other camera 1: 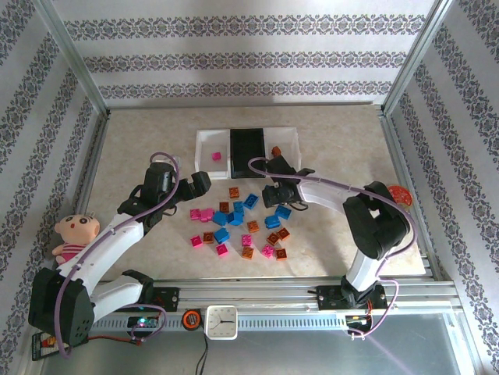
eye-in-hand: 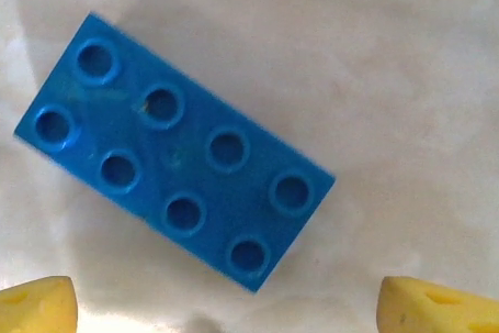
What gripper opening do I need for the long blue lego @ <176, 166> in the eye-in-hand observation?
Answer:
Probably around 30 millimeters.
